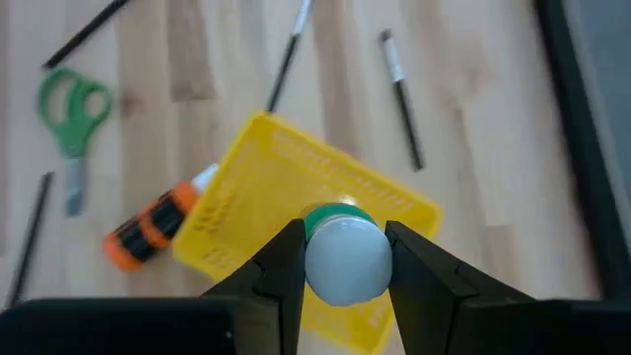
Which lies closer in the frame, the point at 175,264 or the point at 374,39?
the point at 175,264

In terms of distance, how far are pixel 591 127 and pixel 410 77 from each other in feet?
0.560

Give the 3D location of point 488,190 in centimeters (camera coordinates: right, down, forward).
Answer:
(15.7, 1.1, 28.9)

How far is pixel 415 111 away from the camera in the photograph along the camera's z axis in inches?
11.60

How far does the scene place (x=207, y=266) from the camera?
20.6 cm

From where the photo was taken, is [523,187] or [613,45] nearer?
[523,187]

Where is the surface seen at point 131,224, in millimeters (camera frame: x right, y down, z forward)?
(-133, 33, 231)

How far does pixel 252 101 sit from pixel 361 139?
102 millimetres

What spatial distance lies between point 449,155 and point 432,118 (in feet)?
0.121

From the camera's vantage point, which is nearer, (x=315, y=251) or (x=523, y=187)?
(x=315, y=251)

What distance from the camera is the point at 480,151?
294 mm

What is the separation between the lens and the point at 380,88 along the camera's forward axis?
0.968 feet

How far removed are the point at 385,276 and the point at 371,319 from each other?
0.155 meters

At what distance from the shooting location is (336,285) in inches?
3.63

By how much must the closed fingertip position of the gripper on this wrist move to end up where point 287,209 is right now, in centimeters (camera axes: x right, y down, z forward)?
(-3.4, 0.7, 16.1)

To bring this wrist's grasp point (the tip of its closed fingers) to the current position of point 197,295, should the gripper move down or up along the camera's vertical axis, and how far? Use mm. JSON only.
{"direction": "down", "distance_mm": 75}

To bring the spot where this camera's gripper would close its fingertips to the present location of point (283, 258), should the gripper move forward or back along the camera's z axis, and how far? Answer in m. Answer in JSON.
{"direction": "back", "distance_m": 0.034}

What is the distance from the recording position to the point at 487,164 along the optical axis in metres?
0.293

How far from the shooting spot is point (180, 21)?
28.9 cm

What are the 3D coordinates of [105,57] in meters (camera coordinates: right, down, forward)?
(-0.184, -0.106, 0.278)

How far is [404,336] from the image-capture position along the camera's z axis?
8.4cm

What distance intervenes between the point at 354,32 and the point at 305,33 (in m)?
0.047

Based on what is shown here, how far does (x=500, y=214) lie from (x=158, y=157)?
0.999ft

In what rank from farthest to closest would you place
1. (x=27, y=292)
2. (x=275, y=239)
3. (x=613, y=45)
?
(x=613, y=45), (x=27, y=292), (x=275, y=239)

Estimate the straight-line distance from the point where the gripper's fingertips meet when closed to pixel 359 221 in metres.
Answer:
0.017

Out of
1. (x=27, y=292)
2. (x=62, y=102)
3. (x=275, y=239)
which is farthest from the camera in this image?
(x=62, y=102)

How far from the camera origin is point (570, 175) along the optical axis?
0.298 metres
